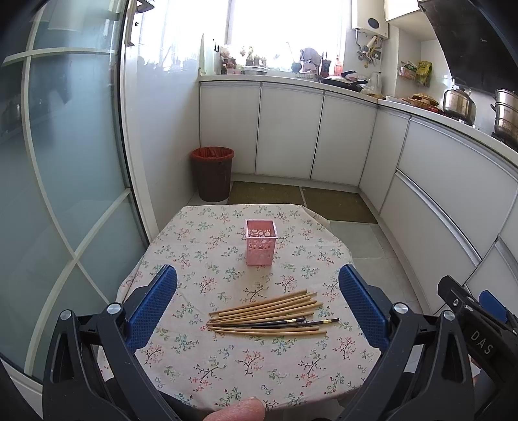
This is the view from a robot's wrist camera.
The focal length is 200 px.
### How far should the jaws open to grab the upright pink holder? Measure in cm. Format: JSON
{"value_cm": 7}

### Which is farther away in this picture, the floral tabletop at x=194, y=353 or the upright pink holder? Format: JSON
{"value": "upright pink holder"}

### Quick question, how long is the upright pink holder? Measure in cm. Format: JSON
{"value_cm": 13}

### Give an estimate of the distance between the floral tabletop and the upright pink holder at x=261, y=242. Measure in cm. Format: JSON
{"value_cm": 30}

